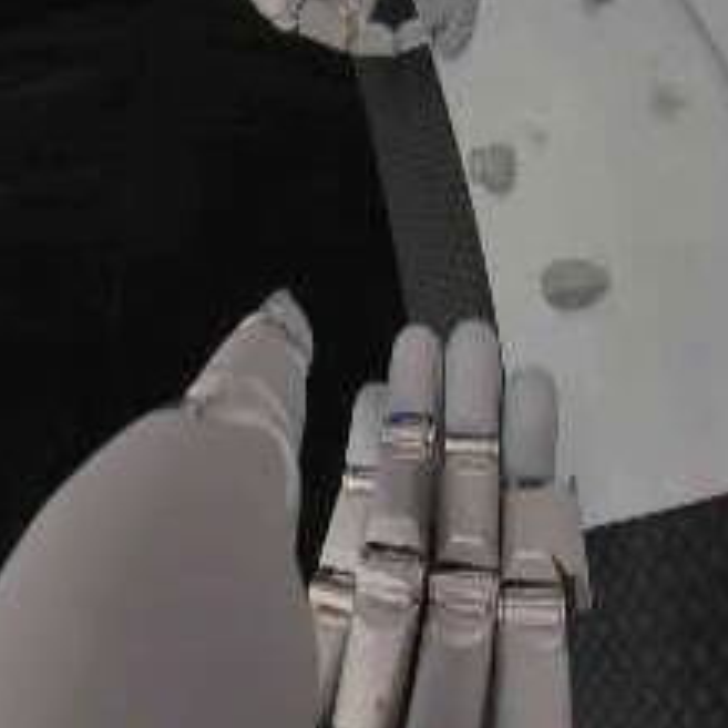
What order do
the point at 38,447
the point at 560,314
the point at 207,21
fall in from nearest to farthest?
the point at 560,314 < the point at 38,447 < the point at 207,21

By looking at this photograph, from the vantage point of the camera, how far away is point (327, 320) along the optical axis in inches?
29.41

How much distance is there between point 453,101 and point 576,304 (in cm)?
17.0

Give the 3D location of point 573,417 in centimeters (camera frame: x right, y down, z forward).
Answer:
(9.9, 1.6, 20.7)

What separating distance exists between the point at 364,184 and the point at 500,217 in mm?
656

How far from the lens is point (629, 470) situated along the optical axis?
0.170 m

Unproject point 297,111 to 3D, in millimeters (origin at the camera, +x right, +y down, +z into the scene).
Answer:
(-122, -440, 941)

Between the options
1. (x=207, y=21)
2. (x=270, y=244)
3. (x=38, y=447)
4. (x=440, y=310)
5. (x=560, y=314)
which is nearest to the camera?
(x=560, y=314)

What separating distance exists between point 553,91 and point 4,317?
0.860m

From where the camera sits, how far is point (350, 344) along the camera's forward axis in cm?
73.6

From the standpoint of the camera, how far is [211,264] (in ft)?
2.467

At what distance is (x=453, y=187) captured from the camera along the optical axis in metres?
0.328

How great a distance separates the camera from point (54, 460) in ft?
1.894

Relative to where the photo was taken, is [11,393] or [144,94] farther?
[144,94]

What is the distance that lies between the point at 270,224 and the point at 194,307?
0.191m

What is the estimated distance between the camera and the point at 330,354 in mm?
720

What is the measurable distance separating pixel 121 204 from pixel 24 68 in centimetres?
60.4

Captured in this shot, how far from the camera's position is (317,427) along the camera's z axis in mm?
656

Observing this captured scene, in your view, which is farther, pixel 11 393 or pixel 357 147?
pixel 357 147

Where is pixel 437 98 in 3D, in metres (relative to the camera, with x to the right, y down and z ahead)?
(0.062, -0.164, 0.341)

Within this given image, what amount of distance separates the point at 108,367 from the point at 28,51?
0.931 m

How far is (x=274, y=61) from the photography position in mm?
1006
